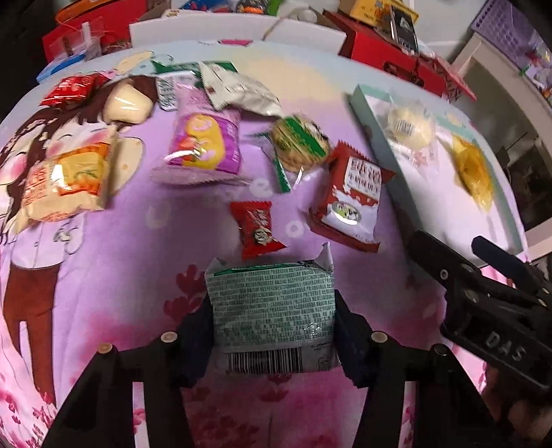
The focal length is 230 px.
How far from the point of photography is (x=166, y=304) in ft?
0.384

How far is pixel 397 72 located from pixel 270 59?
375 millimetres

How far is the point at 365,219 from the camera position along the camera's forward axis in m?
0.142

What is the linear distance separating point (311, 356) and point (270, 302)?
32 mm

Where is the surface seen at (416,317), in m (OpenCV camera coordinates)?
(0.117, 0.075, 0.147)

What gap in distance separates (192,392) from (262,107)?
0.680ft

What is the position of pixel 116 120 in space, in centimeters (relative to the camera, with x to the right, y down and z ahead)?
(-14.9, -10.1, 15.6)

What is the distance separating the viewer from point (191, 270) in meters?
0.129

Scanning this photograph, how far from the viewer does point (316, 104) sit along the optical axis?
0.224 meters

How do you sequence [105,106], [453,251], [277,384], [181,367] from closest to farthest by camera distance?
[181,367]
[453,251]
[277,384]
[105,106]

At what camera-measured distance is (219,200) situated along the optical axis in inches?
5.97

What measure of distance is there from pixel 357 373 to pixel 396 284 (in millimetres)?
113

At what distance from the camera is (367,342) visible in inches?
2.77

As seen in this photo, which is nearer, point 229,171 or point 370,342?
point 370,342

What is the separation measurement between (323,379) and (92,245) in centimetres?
18.1

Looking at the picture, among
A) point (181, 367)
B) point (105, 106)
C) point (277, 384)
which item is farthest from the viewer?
point (105, 106)

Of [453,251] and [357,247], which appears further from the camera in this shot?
[357,247]

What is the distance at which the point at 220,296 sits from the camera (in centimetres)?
9.8

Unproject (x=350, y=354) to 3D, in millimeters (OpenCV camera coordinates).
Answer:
(29, 49, 72)

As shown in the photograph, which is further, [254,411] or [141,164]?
[141,164]

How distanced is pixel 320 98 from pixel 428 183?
6.22 inches

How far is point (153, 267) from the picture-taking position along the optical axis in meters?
0.124

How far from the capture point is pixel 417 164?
0.722 feet
